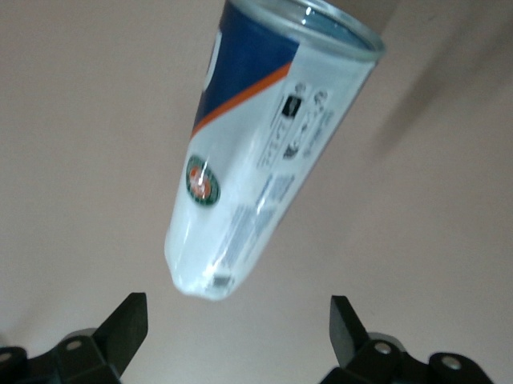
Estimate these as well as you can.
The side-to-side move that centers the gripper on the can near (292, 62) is 1 in right.
